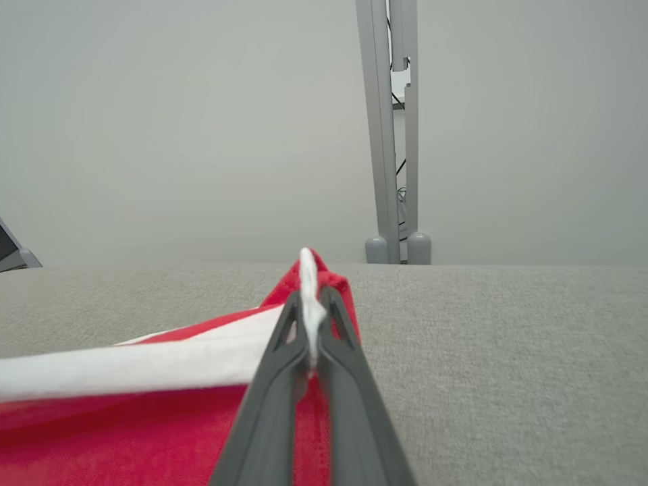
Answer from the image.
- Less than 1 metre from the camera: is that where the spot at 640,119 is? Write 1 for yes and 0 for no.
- 1
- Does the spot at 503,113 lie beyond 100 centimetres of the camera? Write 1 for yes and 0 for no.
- 0
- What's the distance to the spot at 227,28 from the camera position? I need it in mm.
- About 510 millimetres.
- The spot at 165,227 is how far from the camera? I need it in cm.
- Looks like 71.4 centimetres.
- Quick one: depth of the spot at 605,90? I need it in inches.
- 17.2 inches, roughly.
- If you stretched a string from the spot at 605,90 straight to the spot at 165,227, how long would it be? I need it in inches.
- Estimated: 30.4 inches.
